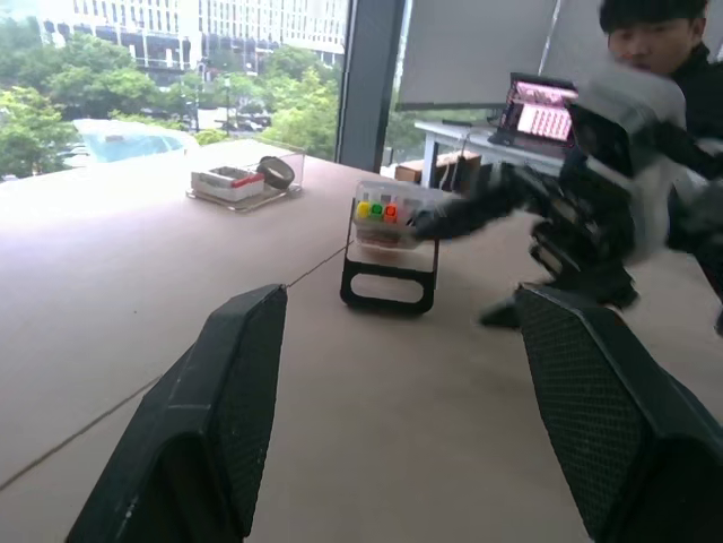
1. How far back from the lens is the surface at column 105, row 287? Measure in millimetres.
355 mm
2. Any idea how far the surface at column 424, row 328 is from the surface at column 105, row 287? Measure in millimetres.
258 mm
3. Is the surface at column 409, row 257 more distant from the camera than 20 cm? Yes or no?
yes
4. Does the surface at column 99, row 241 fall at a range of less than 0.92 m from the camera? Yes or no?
yes
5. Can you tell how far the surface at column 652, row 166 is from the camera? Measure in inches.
9.2 in
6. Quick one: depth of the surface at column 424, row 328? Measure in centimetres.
35.8 cm
